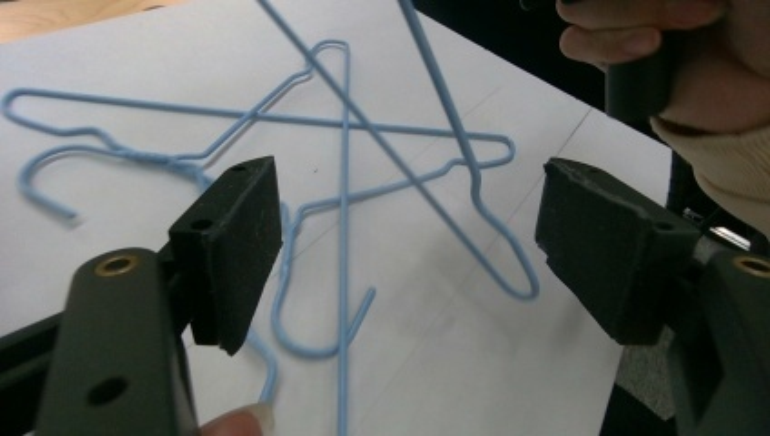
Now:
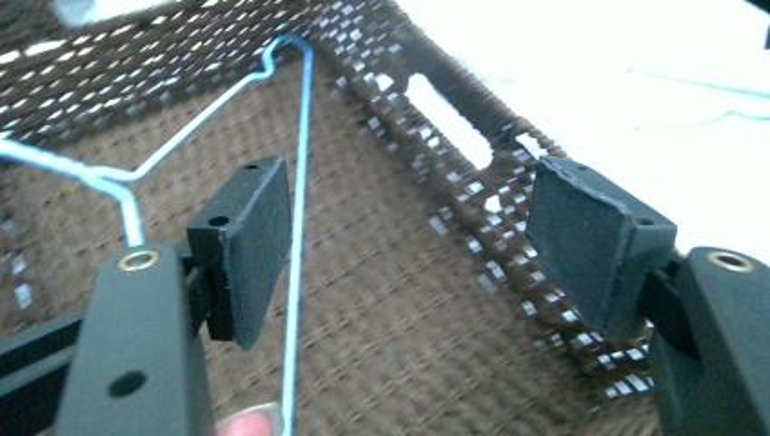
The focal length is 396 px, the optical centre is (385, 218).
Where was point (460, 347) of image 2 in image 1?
out of view
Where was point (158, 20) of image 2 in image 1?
out of view
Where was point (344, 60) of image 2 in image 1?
out of view
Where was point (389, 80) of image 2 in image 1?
out of view
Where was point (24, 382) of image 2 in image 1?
on the gripper
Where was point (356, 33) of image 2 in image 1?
out of view
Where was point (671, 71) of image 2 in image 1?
[395, 121]
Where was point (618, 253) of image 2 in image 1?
on the gripper
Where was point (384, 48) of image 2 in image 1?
out of view
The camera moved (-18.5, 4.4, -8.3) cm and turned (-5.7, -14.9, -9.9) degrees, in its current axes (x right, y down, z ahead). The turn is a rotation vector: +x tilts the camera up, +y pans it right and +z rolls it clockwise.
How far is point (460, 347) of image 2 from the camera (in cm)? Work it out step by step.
Same point in image 1: out of view, so can't triangulate
Depth ≈ 24.2 cm
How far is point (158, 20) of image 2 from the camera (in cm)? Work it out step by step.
Same point in image 1: out of view, so can't triangulate
Depth ≈ 27.8 cm
